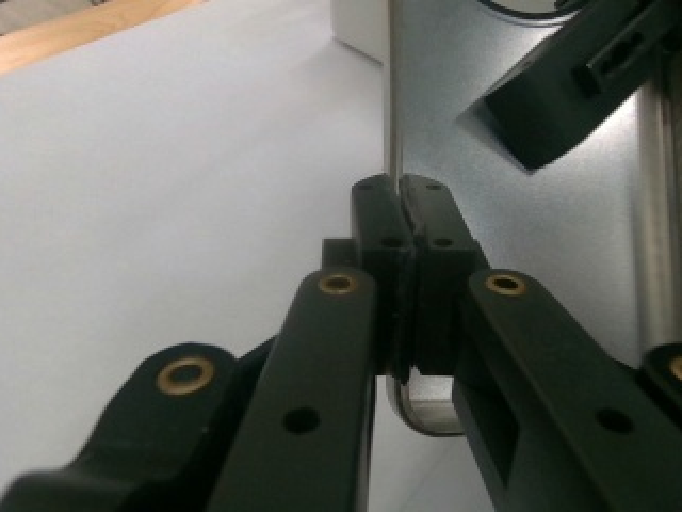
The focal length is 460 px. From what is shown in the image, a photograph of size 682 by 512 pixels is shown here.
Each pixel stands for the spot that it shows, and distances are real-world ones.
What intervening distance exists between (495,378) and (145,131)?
12.06 inches

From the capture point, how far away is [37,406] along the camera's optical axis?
7.97 inches

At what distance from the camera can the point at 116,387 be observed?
20.8 centimetres

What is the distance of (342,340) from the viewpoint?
0.066 meters

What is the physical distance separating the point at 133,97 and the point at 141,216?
11.7 cm

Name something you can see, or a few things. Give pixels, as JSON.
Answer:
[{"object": "plate", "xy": [553, 246]}]

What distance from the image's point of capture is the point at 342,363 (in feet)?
0.200

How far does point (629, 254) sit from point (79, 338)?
0.751ft

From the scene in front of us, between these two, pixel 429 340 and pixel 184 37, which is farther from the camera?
pixel 184 37

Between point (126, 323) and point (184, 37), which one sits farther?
point (184, 37)

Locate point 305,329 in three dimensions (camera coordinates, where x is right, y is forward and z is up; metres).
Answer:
(-0.005, 0.068, -0.011)

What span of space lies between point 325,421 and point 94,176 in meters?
0.284

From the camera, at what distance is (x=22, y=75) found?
1.138ft

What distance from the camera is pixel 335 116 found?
328 millimetres

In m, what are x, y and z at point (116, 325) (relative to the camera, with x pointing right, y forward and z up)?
(-0.107, 0.226, -0.033)

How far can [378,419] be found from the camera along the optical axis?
0.199 m

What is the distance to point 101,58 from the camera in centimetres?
36.2

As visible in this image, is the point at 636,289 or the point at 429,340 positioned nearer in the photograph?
the point at 429,340
